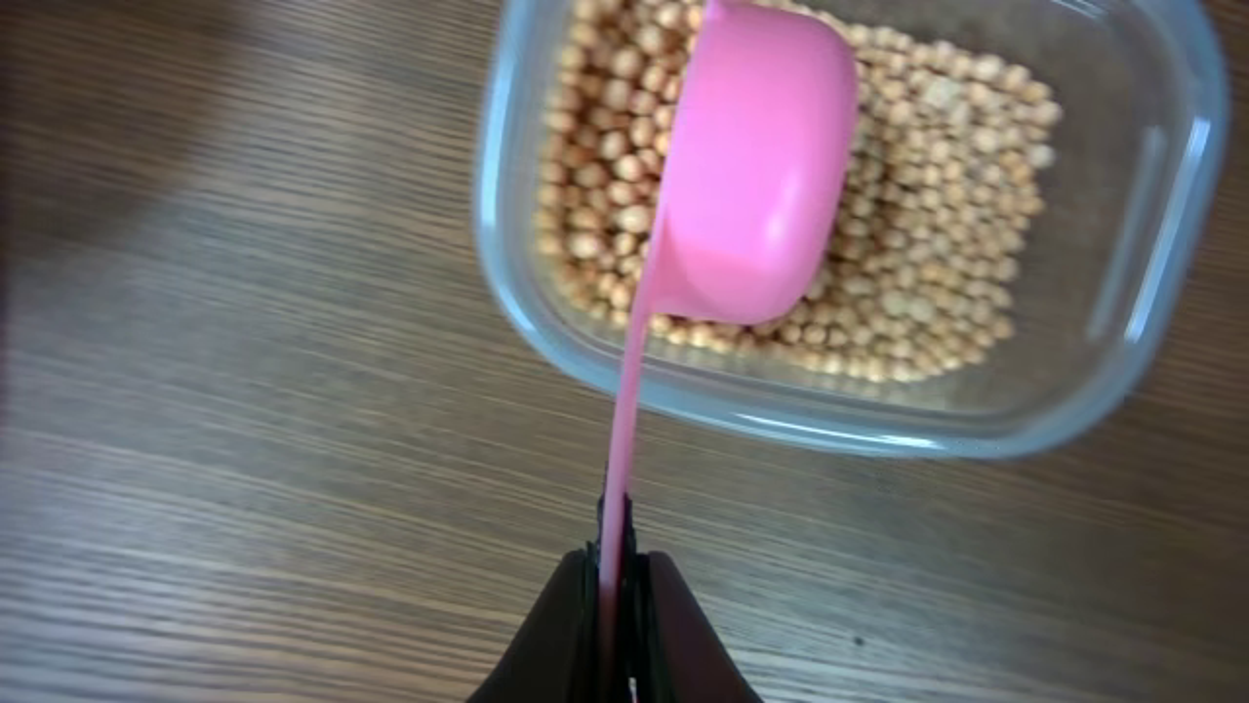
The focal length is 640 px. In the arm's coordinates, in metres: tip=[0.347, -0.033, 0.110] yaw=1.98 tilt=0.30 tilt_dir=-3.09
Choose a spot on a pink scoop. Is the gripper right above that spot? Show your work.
Pink scoop: pixel (769, 96)
Going straight down, the gripper lands at: (616, 583)
Error right in the picture ≈ 0.033 m
Error up in the picture ≈ 0.079 m
Picture right, in the arm's axes = (cos(yaw), sin(yaw)) = (cos(1.98), sin(1.98)) = (-0.398, 0.917)
Picture up, in the arm's axes = (-sin(yaw), cos(yaw)) = (-0.917, -0.398)
Move = error right * picture right + error up * picture up = 0.033 * (-0.398, 0.917) + 0.079 * (-0.917, -0.398) = (-0.086, -0.001) m
New position = tip + move = (0.347, -0.033) + (-0.086, -0.001) = (0.261, -0.034) m
Length of the move = sqrt((-0.086)^2 + (-0.001)^2) = 0.086 m
Lined up (within 0.02 m)? 0.086 >= 0.02, so no
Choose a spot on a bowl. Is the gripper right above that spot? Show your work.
Bowl: pixel (1125, 55)
Going straight down, the gripper lands at: (616, 583)
Error right in the picture ≈ 0.123 m
Error up in the picture ≈ 0.095 m
Picture right, in the arm's axes = (cos(yaw), sin(yaw)) = (cos(1.98), sin(1.98)) = (-0.398, 0.917)
Picture up, in the arm's axes = (-sin(yaw), cos(yaw)) = (-0.917, -0.398)
Move = error right * picture right + error up * picture up = 0.123 * (-0.398, 0.917) + 0.095 * (-0.917, -0.398) = (-0.136, 0.075) m
New position = tip + move = (0.347, -0.033) + (-0.136, 0.075) = (0.211, 0.042) m
Length of the move = sqrt((-0.136)^2 + 0.075^2) = 0.155 m
Lined up (within 0.02 m)? 0.155 >= 0.02, so no
